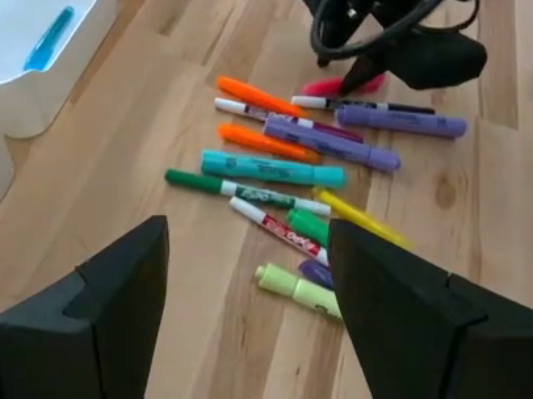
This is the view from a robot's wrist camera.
Which way, left or right, would I slide the gripper in a photo edit to move it toward the purple marker located at (435, 125)?
Right
Which direction, left or right, in the camera's frame, would you tell someone to slide the gripper so it sits level with the white cap located at (303, 101) side to side?
Right
Keeping the purple marker located at (435, 125) visible while masking the white cap located at (303, 101), from which side of the image should a card slide in: left or right?
Left
